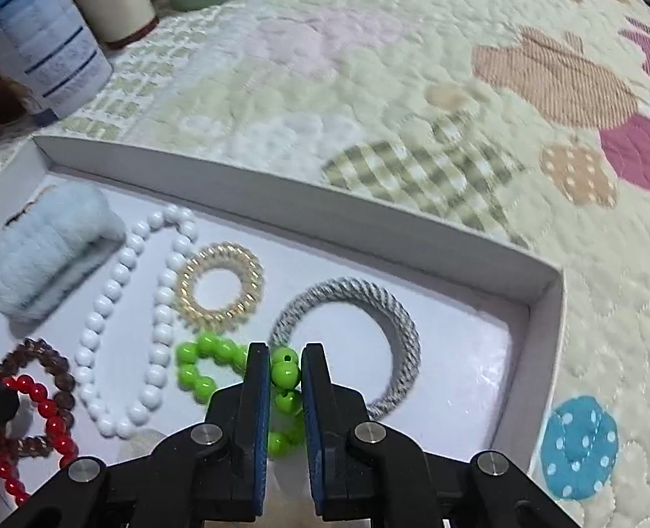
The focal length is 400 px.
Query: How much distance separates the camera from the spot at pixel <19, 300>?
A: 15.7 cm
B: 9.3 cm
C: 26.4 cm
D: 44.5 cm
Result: A: 15.7 cm
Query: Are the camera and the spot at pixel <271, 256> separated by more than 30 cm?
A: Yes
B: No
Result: B: No
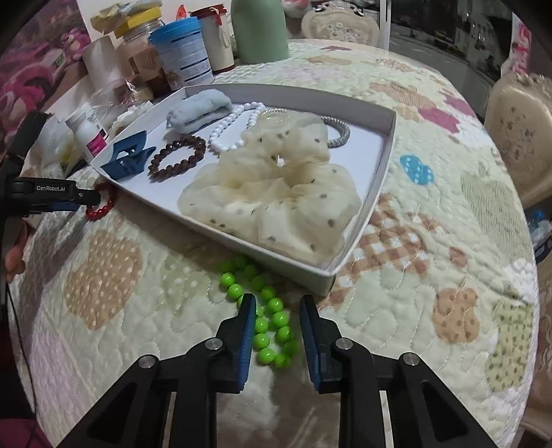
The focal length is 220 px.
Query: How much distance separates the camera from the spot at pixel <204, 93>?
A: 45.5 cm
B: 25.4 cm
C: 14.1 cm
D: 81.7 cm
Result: B: 25.4 cm
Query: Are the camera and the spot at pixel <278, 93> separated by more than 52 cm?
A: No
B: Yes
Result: A: No
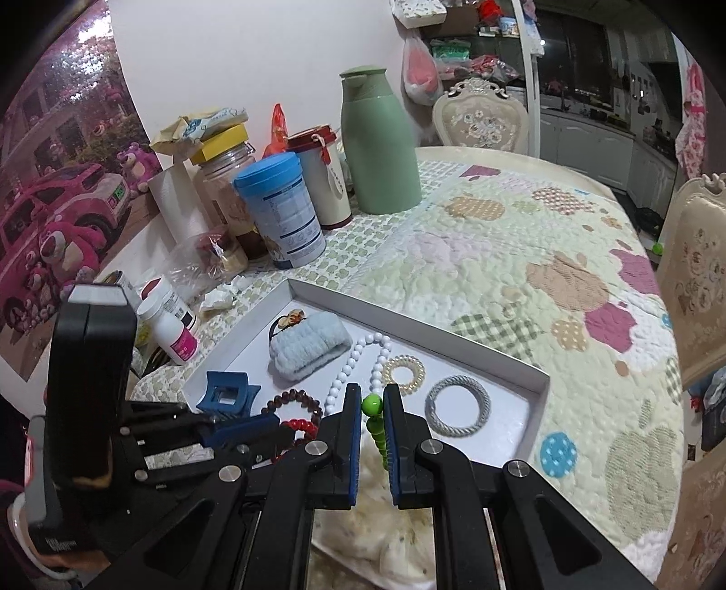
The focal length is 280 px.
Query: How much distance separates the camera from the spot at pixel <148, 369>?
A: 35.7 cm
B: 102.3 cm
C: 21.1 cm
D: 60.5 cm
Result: A: 35.7 cm
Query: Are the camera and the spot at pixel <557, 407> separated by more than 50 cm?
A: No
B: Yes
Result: A: No
